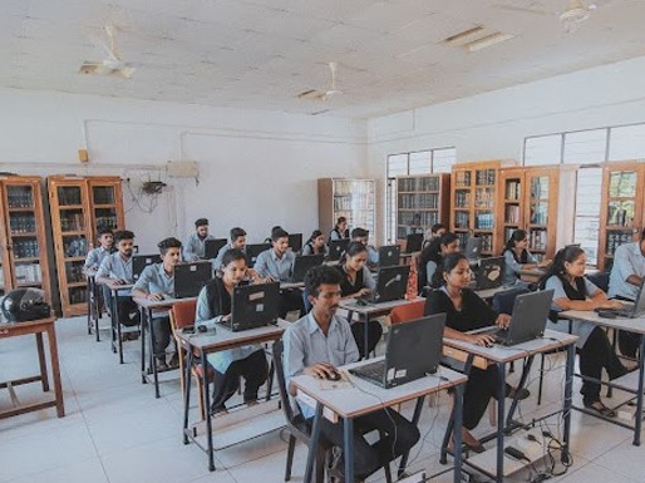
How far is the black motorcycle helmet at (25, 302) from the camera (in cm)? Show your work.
Edges: (0, 307), (50, 307)
Real span ~ 36.2 cm
Apparent span = 50 - 0 = 50 px
Focal length ~ 530 px
Distance = focal length * real span / apparent span = 530 * 36.2 / 50 = 383.7 cm
